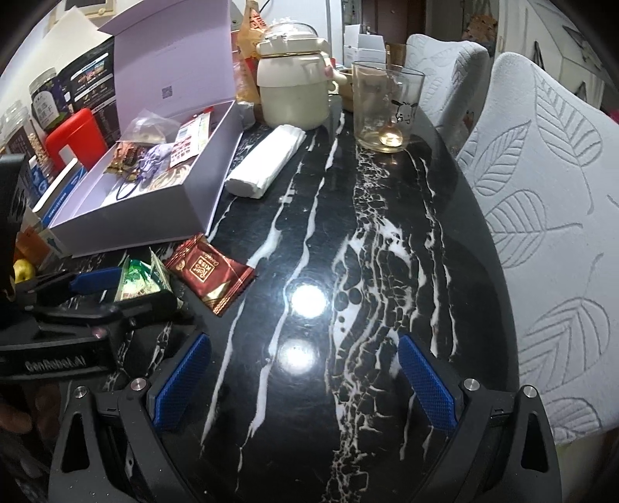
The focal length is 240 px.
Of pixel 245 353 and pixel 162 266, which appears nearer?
pixel 245 353

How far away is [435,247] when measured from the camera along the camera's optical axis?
0.581 feet

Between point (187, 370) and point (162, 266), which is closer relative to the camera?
point (187, 370)

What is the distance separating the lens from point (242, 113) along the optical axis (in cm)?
29.6

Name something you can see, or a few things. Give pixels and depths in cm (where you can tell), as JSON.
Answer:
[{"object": "spoon", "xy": [390, 136], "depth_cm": 24.2}, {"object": "green packet", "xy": [141, 283], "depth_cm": 15.5}, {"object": "red container", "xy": [76, 136]}, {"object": "cream pot", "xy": [294, 89], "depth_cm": 23.9}]

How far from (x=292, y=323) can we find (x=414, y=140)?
0.308m

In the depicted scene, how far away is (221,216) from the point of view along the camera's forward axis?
0.694ft

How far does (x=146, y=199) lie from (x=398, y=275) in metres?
0.206

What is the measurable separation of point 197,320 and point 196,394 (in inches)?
2.07

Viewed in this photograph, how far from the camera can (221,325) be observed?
15.0 centimetres

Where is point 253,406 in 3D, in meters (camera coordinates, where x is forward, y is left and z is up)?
(0.120, 0.030, -0.083)

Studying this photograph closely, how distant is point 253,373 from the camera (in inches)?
5.20

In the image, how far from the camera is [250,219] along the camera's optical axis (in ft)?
0.674

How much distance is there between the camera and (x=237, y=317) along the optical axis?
0.505 feet

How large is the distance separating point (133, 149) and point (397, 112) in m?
0.360

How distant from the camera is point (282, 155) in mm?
239

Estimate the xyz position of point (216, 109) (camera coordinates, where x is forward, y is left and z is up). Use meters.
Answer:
(0.281, 0.131, 0.229)

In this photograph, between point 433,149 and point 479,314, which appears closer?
point 479,314
